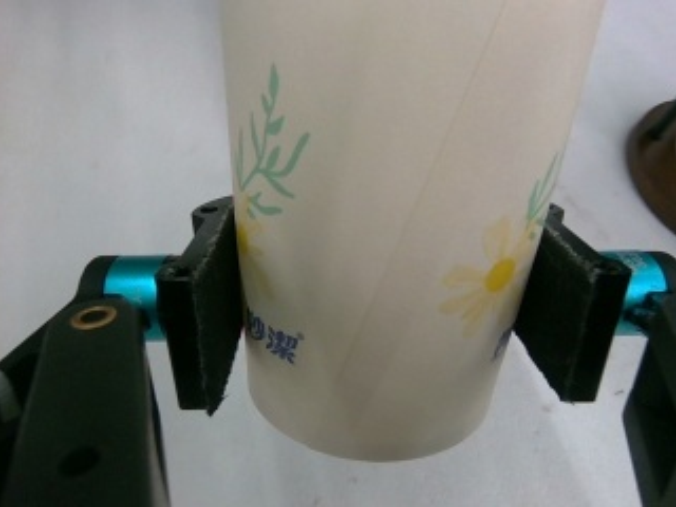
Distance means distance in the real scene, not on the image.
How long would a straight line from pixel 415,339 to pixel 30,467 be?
0.049 m
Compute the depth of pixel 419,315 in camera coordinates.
0.067 m
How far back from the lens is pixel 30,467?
0.043 m
